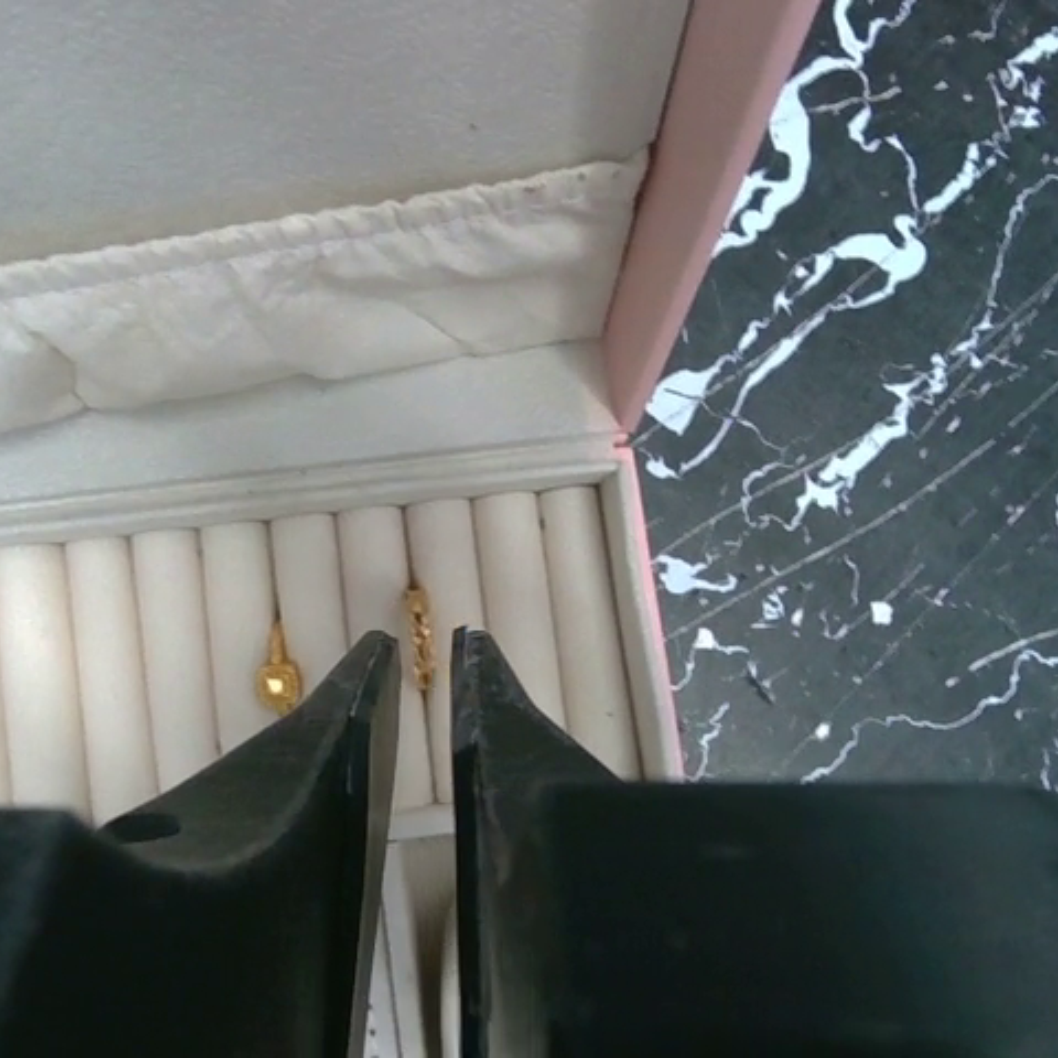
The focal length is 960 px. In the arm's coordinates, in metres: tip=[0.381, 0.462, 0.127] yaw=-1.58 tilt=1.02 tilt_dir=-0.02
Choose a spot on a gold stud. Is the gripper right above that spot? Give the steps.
Gold stud: pixel (276, 673)
Going straight down, the gripper lands at: (424, 656)
Offset right in the picture ≈ -0.028 m
Offset up in the picture ≈ -0.003 m
Picture right, in the arm's axes = (cos(yaw), sin(yaw)) = (cos(-1.58), sin(-1.58)) = (-0.009, -1.000)
Picture up, in the arm's axes = (-sin(yaw), cos(yaw)) = (1.000, -0.009)
Move = offset right · picture right + offset up · picture up = -0.028 · (-0.009, -1.000) + (-0.003) · (1.000, -0.009) = (-0.003, 0.028) m
Goal = tip + move = (0.381, 0.462) + (-0.003, 0.028) = (0.378, 0.490) m
Length of the move = √((-0.003)² + 0.028²) = 0.028 m
Lined up (within 0.02 m)? 0.028 ≥ 0.02, so no
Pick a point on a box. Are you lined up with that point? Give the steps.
Box: pixel (243, 369)
Going straight down, the gripper lands at: (424, 656)
Offset right in the picture ≈ -0.028 m
Offset up in the picture ≈ 0.047 m
Picture right, in the arm's axes = (cos(yaw), sin(yaw)) = (cos(-1.58), sin(-1.58)) = (-0.009, -1.000)
Picture up, in the arm's axes = (-sin(yaw), cos(yaw)) = (1.000, -0.009)
Move = offset right · picture right + offset up · picture up = -0.028 · (-0.009, -1.000) + 0.047 · (1.000, -0.009) = (0.047, 0.028) m
Goal = tip + move = (0.381, 0.462) + (0.047, 0.028) = (0.428, 0.490) m
Length of the move = √(0.047² + 0.028²) = 0.055 m
Lined up (within 0.02 m)? 0.055 ≥ 0.02, so no
